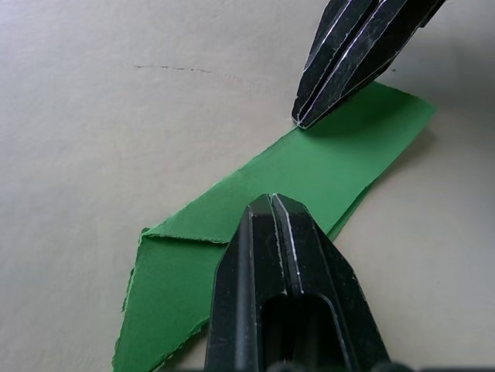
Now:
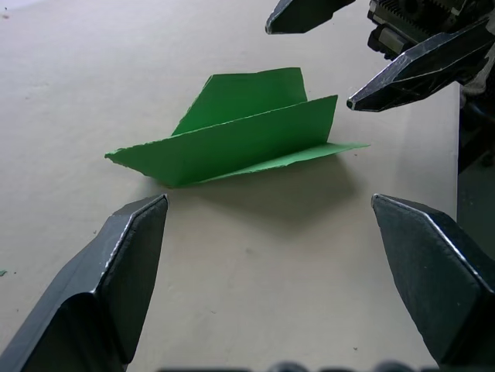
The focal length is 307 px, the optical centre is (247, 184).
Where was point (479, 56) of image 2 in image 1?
moved
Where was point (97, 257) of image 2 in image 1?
on the gripper
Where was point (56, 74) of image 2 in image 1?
out of view
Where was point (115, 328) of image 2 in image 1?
on the gripper
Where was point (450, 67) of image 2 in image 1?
moved
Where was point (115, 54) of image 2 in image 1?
out of view
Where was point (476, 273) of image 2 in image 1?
on the gripper
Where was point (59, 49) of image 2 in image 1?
out of view
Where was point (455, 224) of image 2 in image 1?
on the gripper
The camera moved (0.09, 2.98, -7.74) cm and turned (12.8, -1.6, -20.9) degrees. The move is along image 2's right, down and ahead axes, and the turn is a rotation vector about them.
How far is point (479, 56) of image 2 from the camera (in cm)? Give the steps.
Same point in image 1: it moved, so can't triangulate
Estimated depth ≈ 14.5 cm
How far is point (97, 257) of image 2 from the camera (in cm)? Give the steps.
Same point in image 1: it moves with the camera, so can't triangulate
Estimated depth ≈ 6.3 cm
